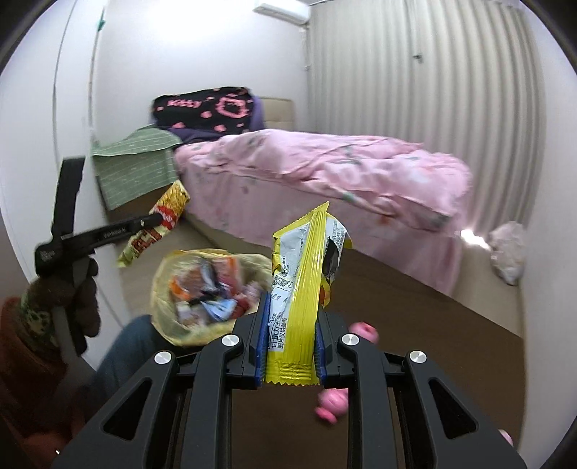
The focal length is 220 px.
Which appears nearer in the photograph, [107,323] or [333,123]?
[107,323]

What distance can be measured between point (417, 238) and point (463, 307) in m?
0.20

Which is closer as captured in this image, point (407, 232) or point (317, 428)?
point (317, 428)

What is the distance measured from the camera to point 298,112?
2.49 meters

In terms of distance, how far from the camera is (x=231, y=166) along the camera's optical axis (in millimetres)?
975

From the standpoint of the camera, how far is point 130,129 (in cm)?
134.9

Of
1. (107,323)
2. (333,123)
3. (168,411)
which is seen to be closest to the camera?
(168,411)

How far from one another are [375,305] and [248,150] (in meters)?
0.76

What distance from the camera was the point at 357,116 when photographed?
215.9cm

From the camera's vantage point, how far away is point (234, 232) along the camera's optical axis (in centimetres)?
112.2

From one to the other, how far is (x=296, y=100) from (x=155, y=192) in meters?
1.99

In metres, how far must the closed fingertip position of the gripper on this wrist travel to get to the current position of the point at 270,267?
0.33

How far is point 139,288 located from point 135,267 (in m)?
0.25

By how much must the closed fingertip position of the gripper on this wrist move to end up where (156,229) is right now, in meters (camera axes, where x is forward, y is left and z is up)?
(0.131, 0.178, 0.054)

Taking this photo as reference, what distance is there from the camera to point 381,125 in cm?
201.9

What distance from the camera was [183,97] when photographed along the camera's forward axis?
151.2 centimetres

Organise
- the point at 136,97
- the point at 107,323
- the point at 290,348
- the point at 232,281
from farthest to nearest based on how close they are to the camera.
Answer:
the point at 136,97 → the point at 107,323 → the point at 232,281 → the point at 290,348

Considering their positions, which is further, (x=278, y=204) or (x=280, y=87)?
(x=280, y=87)

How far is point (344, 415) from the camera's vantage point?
202mm

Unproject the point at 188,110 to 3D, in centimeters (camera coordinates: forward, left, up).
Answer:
(154.5, 87.0, 114.7)

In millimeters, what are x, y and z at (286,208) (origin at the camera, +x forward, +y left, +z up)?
(776, 9, 118)

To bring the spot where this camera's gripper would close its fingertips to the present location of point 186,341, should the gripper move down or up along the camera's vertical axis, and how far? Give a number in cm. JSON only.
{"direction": "down", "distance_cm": 11.6}

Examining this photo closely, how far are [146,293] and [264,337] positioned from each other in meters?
1.29

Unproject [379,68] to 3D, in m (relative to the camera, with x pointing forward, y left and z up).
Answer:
(1.698, -0.964, 1.864)

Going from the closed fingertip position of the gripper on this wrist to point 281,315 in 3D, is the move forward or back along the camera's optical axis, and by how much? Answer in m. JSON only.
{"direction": "back", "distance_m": 0.030}

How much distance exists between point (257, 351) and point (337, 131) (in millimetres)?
2785

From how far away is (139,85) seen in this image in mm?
1216
